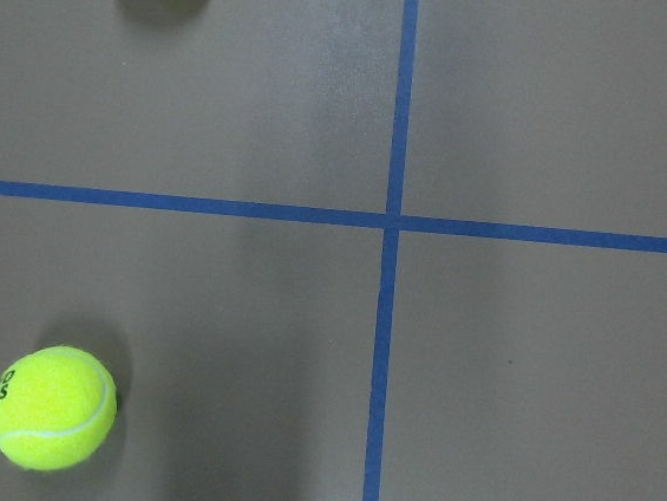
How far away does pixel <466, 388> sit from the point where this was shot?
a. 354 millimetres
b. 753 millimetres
a
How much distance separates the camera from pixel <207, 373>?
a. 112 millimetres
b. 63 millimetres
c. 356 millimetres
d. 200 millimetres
c
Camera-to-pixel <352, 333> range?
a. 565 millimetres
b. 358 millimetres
b
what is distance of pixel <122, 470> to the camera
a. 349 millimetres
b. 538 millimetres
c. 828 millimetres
a
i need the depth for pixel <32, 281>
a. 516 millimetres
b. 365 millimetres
b
